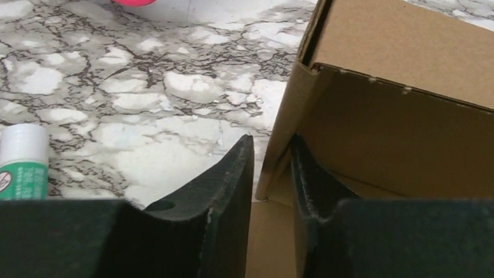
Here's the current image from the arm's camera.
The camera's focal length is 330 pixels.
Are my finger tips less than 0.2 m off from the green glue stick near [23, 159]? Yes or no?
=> Yes
